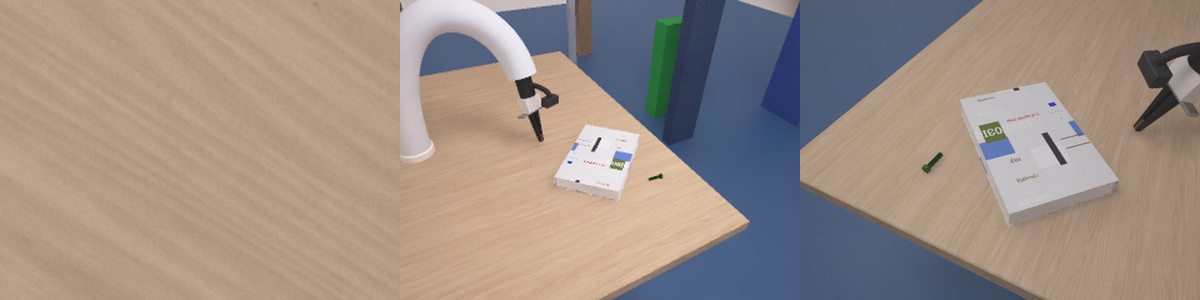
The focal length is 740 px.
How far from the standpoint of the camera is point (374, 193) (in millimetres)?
140

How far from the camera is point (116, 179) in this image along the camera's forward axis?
0.128 meters

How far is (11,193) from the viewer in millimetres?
124

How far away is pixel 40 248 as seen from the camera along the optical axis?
125 mm
